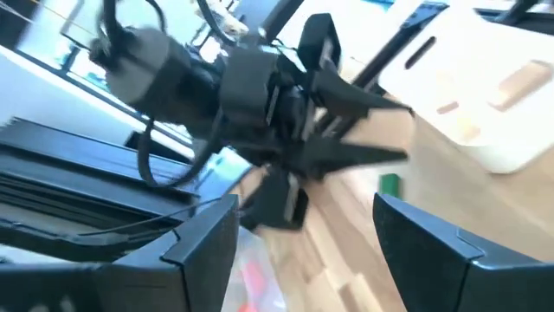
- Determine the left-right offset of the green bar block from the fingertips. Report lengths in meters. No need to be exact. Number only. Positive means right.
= +0.14
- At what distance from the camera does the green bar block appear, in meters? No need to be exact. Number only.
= 0.39
